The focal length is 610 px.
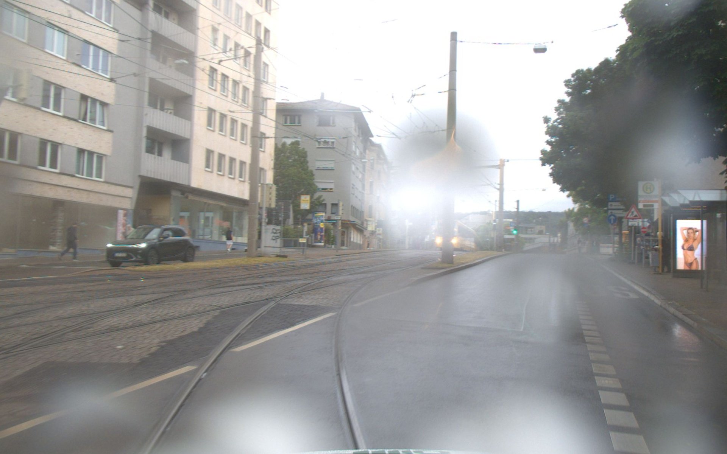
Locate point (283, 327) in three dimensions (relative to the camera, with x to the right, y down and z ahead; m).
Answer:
(-1.29, 1.49, 9.23)

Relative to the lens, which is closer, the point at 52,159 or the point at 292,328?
the point at 292,328

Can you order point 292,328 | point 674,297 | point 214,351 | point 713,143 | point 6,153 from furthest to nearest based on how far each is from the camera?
point 6,153, point 674,297, point 713,143, point 292,328, point 214,351

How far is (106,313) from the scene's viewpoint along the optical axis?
1039cm

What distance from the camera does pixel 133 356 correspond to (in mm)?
6977

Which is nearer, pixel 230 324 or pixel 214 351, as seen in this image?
pixel 214 351

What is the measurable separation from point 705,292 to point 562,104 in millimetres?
22023

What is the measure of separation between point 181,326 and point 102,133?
27837 millimetres

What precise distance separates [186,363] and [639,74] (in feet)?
34.5

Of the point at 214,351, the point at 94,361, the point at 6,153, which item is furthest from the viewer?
the point at 6,153

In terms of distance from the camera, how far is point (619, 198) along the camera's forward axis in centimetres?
4028

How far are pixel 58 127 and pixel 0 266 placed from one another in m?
9.17

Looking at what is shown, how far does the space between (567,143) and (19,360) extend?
1199 inches

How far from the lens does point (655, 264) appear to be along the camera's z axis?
2343cm

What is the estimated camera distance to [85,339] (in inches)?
317

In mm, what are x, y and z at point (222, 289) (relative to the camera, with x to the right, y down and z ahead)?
(-3530, 1505, 14669)

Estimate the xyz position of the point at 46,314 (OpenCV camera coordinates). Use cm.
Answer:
(-541, 146, 1025)

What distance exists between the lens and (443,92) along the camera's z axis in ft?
90.0

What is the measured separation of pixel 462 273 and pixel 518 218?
5918 centimetres

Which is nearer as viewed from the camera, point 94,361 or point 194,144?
point 94,361

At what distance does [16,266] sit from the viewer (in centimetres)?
2437

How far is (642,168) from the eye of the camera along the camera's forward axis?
32524 millimetres

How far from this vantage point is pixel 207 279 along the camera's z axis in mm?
17860
